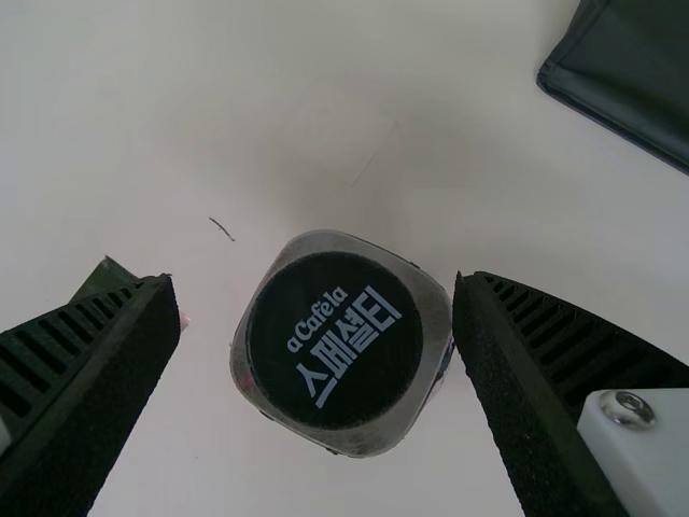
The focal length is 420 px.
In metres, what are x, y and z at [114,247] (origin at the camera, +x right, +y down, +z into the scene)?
(-0.144, -0.007, 0.263)

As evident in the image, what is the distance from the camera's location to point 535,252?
0.26 metres

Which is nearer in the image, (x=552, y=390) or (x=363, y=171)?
(x=552, y=390)

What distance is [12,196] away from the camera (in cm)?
27.1

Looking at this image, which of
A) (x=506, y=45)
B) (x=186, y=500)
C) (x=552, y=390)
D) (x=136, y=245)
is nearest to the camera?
(x=552, y=390)

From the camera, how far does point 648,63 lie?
0.743 ft

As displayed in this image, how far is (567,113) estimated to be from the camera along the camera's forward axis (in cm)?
27.3

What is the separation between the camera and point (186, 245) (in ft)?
0.86

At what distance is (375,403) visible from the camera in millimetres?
114

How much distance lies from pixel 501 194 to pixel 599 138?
2.98 inches

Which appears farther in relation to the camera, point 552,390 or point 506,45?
point 506,45

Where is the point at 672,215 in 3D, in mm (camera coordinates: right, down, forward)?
(203, -26, 259)

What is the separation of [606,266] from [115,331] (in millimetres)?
265

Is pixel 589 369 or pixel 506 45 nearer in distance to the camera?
pixel 589 369

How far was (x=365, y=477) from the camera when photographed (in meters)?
0.23

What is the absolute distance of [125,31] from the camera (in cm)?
29.2

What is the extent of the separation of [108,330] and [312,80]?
0.776ft

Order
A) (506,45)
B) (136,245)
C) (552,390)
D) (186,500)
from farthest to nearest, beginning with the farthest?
(506,45) > (136,245) > (186,500) > (552,390)

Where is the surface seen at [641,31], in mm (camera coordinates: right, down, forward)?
(152, -116, 215)

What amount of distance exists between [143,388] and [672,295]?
0.29 meters

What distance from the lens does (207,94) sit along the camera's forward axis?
0.28m

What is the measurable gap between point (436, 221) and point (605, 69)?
13.2 centimetres

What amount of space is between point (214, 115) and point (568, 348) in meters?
0.26
